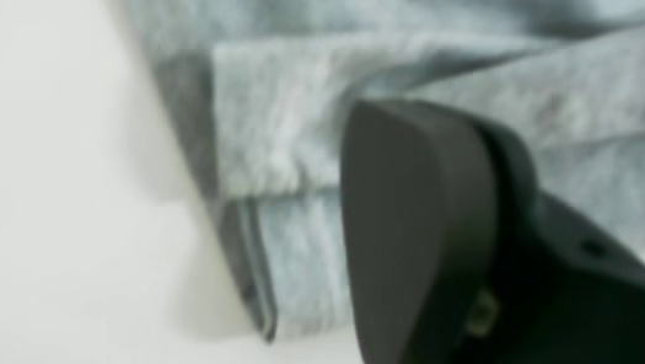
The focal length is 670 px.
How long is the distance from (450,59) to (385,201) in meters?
0.132

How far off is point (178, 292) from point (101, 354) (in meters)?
0.036

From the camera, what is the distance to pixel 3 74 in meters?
0.200

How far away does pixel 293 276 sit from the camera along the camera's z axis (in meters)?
0.210

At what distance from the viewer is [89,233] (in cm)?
21.2

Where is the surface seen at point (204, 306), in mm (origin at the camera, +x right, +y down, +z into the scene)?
(-40, 42, 221)

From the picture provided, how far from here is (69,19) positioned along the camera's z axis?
0.201 meters

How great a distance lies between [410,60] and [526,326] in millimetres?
142

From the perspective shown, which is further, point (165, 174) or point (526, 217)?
point (165, 174)

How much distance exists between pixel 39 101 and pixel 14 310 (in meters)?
0.073

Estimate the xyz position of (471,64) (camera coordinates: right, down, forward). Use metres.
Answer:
(0.043, -0.036, 0.217)

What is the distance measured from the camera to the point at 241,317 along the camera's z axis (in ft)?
0.731

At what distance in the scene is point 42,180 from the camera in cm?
20.7

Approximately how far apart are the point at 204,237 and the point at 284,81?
0.057m

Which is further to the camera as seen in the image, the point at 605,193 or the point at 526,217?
the point at 605,193

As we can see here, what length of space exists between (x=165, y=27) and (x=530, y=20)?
0.362 ft

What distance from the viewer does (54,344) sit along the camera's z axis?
0.217 metres

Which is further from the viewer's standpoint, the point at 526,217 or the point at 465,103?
the point at 465,103

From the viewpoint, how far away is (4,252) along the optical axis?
8.25 inches

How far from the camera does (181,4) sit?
0.205 m

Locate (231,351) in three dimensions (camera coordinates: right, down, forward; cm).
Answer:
(-3.1, 5.7, 22.4)
